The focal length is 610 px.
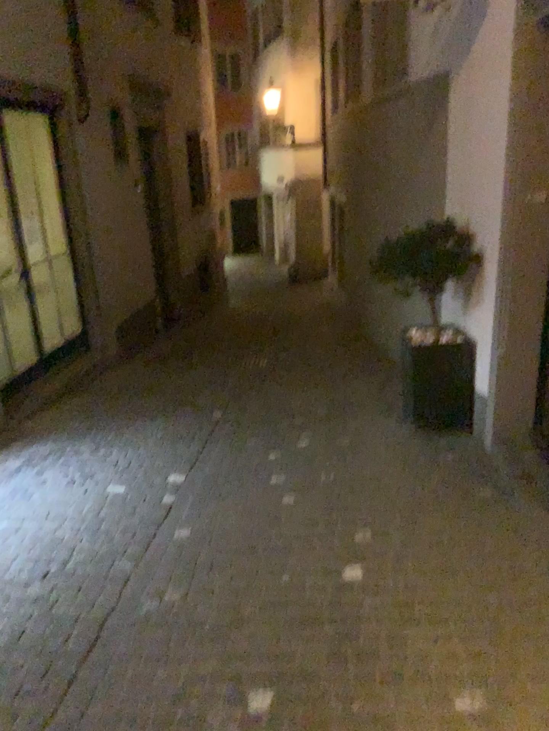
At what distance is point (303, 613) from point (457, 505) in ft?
4.25

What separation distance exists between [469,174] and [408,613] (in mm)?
2869

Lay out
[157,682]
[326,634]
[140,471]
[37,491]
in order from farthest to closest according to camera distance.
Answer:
[140,471] → [37,491] → [326,634] → [157,682]

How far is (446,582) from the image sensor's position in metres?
2.71

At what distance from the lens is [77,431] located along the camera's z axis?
15.1ft

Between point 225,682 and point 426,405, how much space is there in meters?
2.66

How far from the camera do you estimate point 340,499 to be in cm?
365

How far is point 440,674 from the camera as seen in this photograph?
2.12 meters

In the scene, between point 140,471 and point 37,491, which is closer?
point 37,491

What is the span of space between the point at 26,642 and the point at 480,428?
279 cm

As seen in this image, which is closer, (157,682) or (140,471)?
(157,682)

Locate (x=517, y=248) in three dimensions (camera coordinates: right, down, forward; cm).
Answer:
(137, -61, 342)

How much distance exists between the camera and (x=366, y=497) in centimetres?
366

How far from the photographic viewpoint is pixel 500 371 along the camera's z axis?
362 centimetres

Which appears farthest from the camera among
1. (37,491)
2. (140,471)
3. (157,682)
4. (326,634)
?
(140,471)

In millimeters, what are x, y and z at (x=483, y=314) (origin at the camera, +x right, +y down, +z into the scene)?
(1272, -263, 3686)

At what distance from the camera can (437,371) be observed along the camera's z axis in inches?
169

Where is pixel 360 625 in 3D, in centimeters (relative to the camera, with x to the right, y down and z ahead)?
(34, 106, 241)

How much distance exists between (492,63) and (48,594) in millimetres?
3715

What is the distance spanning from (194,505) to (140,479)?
46 cm

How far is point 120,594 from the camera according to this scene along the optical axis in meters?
2.75

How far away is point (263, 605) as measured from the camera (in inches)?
102
